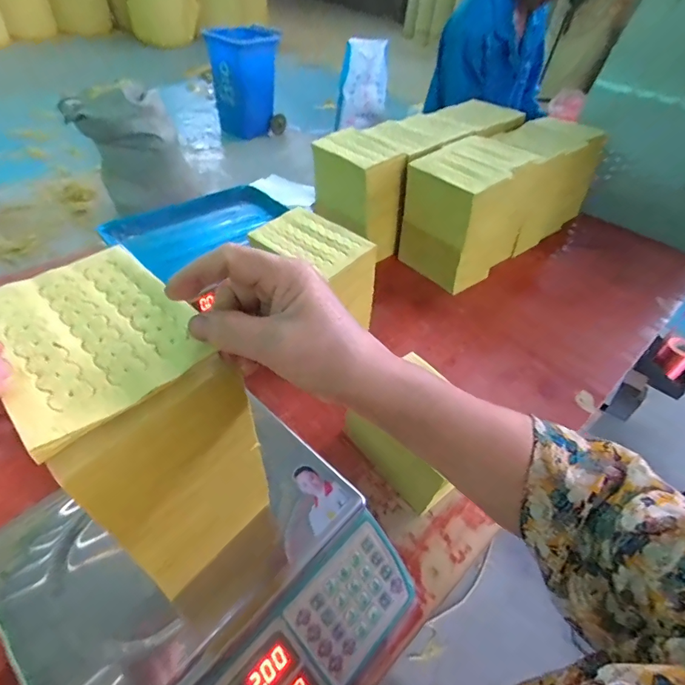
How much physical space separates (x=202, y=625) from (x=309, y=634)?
0.642ft

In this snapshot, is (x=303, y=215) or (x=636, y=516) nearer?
(x=636, y=516)

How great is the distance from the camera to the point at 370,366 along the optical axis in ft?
0.844

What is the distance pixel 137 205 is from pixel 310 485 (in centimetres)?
231.4

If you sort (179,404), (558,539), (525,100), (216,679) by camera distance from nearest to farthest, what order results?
(179,404)
(558,539)
(216,679)
(525,100)

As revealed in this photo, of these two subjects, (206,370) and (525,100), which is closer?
(206,370)

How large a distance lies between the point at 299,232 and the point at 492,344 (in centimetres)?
39.4

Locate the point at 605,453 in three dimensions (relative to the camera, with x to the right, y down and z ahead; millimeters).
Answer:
(196, 83, 317)

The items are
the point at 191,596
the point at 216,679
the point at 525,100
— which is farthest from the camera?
the point at 525,100

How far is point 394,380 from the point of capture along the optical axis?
265mm

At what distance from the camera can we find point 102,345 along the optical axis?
0.875 feet

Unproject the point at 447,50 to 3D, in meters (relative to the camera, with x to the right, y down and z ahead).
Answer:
(0.314, -0.871, 1.270)

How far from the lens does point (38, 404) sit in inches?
8.93

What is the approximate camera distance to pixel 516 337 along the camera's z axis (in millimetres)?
797

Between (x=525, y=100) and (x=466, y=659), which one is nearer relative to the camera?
(x=466, y=659)

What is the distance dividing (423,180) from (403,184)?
0.042 metres

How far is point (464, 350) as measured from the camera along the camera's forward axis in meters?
0.721

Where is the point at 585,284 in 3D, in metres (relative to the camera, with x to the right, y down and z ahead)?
(0.553, -0.133, 0.969)

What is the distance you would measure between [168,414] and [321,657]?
28.8cm

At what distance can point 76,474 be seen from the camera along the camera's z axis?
0.228m

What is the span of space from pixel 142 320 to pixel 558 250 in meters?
1.032

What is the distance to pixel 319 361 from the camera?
24.3 centimetres

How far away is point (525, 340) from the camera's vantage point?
0.796 m
